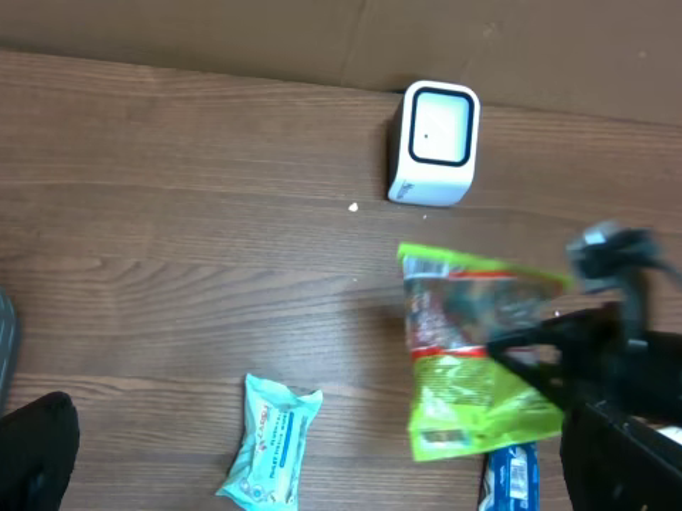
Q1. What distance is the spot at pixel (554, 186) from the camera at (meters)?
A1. It's roughly 0.622 meters from the lens.

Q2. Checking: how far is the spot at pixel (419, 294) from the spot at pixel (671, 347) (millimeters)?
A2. approx 168 millimeters

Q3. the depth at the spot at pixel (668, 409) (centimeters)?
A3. 28.0 centimeters.

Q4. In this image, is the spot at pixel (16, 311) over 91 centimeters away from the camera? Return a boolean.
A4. False

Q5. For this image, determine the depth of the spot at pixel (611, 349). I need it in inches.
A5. Around 11.6 inches.

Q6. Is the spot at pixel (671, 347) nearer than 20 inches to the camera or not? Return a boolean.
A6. True

